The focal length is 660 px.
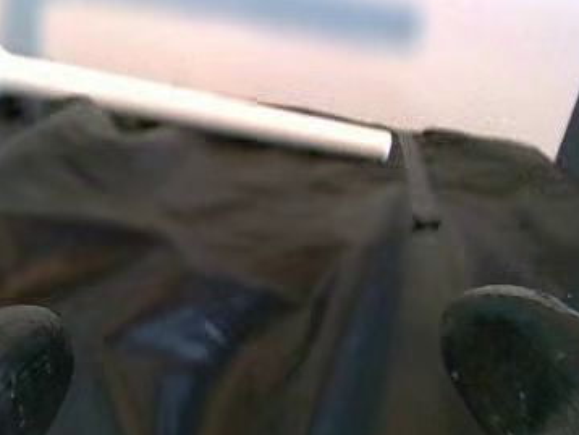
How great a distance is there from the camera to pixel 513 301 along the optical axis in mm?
92

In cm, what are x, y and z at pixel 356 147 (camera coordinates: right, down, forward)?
(5.8, -6.2, 60.7)

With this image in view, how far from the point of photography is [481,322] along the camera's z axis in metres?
0.095

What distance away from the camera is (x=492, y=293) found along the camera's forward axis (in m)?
0.096

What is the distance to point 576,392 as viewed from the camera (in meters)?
0.075

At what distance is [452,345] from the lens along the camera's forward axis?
0.103 m

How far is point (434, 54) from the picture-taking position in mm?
815

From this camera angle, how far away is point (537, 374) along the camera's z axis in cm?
8.2

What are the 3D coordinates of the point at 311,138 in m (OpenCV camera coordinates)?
(0.017, -0.070, 0.598)

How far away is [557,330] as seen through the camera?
0.272 feet

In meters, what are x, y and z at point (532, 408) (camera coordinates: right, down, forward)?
(0.029, 0.023, 0.083)

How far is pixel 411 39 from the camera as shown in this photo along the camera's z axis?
80.9 centimetres
